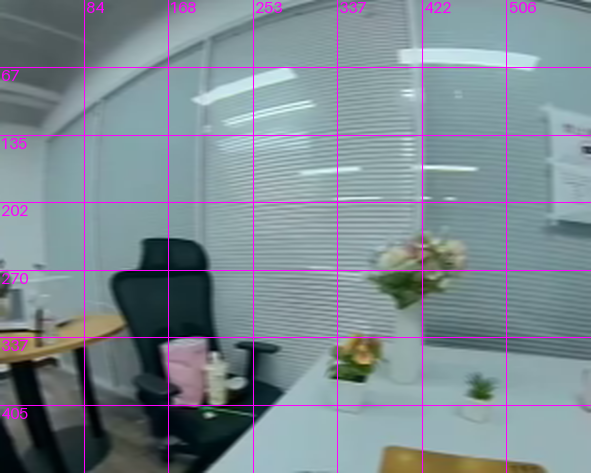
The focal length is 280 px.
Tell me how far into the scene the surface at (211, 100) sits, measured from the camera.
Approximately 1.54 metres.
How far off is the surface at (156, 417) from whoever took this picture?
Somewhere near 0.82 metres.
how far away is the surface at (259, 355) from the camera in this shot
Somewhere near 1.30 metres.
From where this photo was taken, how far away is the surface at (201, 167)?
It's about 1.52 metres away.
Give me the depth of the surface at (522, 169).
Its depth is about 0.95 metres.
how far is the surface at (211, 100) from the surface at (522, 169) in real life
It comes to 1.47 metres.
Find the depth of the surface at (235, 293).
Depth: 1.38 metres.
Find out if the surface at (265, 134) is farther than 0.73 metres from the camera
yep
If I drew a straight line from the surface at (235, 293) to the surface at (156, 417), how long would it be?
~0.69 metres
